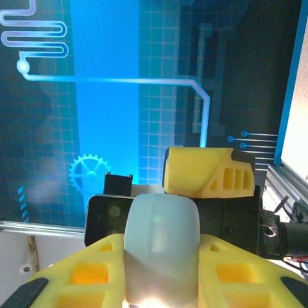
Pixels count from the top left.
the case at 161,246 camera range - 75 millimeters
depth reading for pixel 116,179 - 205 millimeters
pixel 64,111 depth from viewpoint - 781 millimeters
